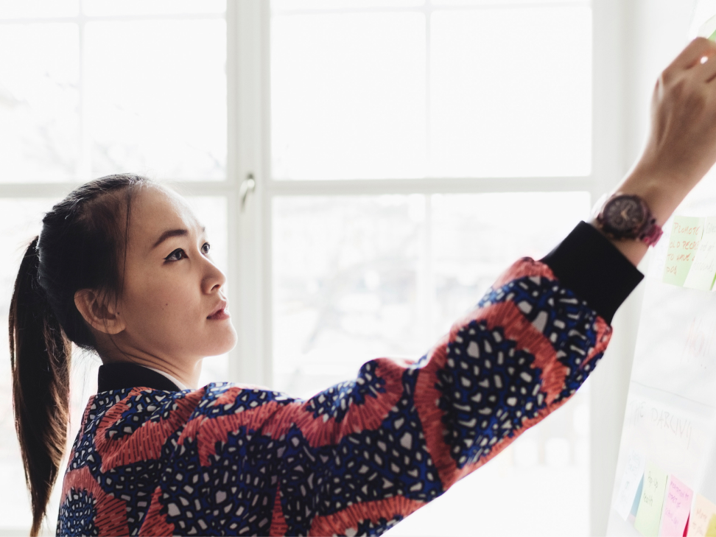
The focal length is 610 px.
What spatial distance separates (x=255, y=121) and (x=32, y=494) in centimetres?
96

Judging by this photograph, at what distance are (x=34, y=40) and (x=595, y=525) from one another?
1893mm

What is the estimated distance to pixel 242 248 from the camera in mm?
1558

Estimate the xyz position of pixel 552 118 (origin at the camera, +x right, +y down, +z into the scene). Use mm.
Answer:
(483, -372, 1513)

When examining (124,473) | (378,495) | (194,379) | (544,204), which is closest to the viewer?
(378,495)

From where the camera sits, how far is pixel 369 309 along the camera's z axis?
1565 mm

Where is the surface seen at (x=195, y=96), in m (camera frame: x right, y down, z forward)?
(-0.42, -0.45, 1.61)

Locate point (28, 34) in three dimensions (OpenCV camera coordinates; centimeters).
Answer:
(-88, -62, 165)

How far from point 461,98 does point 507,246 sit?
0.39 meters

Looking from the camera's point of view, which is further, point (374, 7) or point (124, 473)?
point (374, 7)

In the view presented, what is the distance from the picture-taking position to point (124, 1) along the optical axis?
5.32ft

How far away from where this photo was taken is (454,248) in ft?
5.03

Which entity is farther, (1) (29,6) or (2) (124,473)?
(1) (29,6)

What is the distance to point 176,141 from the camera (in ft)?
5.28

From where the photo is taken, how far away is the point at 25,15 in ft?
5.43

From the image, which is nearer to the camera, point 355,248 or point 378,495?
point 378,495

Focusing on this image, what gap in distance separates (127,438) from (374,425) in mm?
317

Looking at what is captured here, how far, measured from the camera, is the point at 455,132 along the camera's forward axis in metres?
1.54

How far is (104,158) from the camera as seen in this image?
1624 millimetres

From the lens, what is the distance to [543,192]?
4.88 ft

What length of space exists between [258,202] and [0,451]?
39.3 inches

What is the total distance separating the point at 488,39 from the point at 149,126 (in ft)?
2.94

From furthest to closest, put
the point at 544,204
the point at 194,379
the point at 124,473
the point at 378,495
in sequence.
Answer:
the point at 544,204 > the point at 194,379 > the point at 124,473 > the point at 378,495
